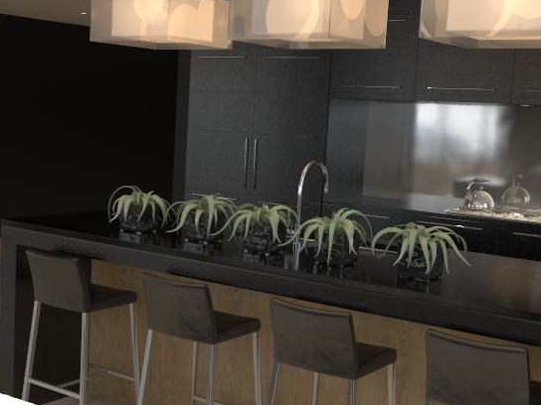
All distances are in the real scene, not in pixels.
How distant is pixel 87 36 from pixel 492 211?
22.4ft

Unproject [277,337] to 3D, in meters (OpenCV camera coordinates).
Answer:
(0.03, 0.56, 3.64)

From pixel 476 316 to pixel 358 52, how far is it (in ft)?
13.0

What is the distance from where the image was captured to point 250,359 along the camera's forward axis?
4512mm

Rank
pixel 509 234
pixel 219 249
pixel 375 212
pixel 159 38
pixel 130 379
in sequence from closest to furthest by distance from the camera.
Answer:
pixel 219 249
pixel 159 38
pixel 130 379
pixel 509 234
pixel 375 212

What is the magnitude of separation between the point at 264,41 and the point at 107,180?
818 centimetres

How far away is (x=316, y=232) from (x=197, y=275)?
57cm

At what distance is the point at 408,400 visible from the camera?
13.3 ft

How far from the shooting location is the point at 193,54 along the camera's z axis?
777 centimetres

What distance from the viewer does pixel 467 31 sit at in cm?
351

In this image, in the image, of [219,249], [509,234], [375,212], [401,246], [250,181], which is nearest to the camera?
[401,246]

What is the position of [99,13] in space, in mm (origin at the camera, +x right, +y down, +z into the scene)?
(-895, -994, 4575)

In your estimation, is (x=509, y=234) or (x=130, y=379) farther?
(x=509, y=234)

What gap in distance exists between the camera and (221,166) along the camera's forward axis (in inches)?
302

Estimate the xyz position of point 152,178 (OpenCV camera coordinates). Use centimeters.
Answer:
(-176, -36, 1303)

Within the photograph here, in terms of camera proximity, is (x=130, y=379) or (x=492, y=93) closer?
(x=130, y=379)

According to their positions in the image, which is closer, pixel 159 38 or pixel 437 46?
pixel 159 38

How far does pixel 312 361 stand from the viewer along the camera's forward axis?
356 cm

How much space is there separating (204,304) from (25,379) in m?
1.32

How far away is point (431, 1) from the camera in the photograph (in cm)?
359

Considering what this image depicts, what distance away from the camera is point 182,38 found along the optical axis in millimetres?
4424

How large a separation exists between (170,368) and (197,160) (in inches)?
129

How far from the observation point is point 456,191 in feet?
23.8
